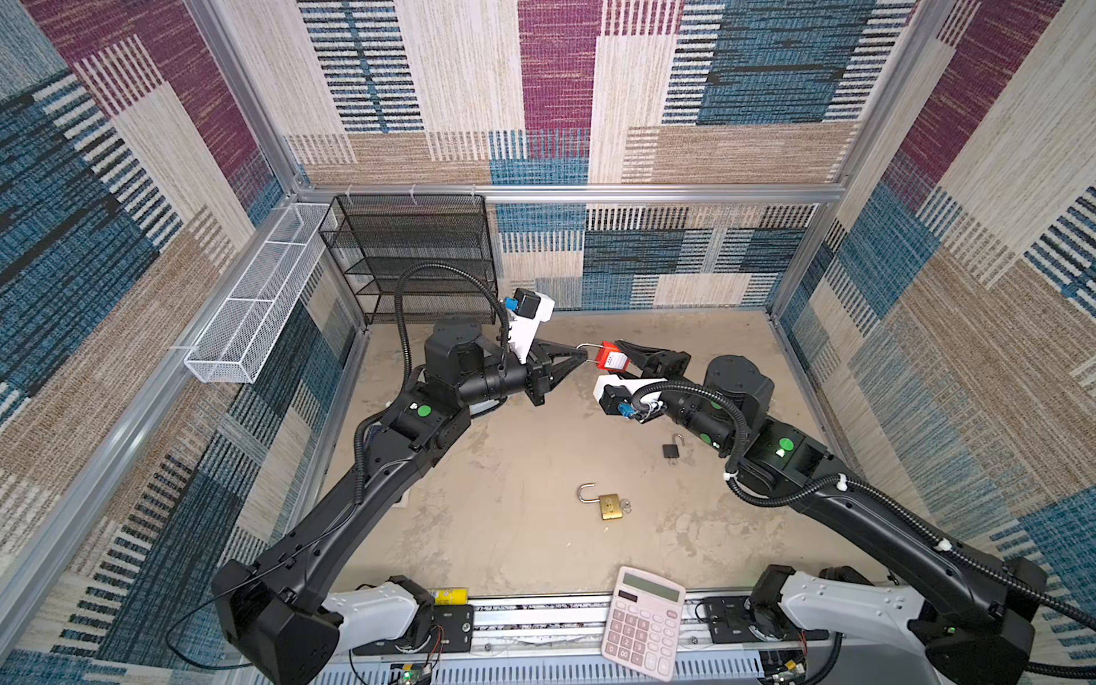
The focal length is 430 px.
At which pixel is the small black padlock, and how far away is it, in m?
(666, 452), 0.955 m
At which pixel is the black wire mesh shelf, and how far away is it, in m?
(375, 236), 1.062 m
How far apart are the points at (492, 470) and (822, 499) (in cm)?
63.9
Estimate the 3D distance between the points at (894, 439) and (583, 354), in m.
0.69
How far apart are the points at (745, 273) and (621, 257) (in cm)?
35.3
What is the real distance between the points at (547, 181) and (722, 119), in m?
0.38
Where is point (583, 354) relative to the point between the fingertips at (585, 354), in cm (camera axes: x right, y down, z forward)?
-0.3, 0.0, -0.6
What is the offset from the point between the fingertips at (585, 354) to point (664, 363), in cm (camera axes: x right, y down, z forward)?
9.6, 1.1, -8.1
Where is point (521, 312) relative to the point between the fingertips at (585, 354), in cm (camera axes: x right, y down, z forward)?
-8.8, -5.4, -8.7
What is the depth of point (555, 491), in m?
0.90
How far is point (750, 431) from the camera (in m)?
0.48
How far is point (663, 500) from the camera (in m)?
0.89
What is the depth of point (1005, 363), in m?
0.64
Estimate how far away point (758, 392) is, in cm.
46.2
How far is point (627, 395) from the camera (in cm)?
60.3
